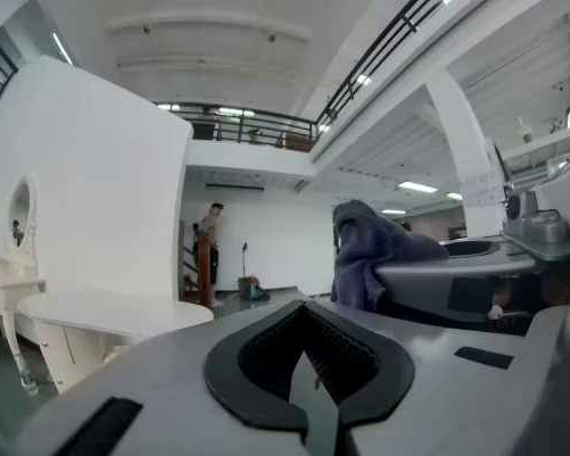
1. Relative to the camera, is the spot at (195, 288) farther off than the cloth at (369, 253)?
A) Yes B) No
A) Yes
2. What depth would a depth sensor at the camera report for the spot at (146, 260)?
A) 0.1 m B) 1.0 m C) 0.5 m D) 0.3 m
B) 1.0 m
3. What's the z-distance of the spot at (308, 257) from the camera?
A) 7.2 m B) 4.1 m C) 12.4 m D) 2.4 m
B) 4.1 m
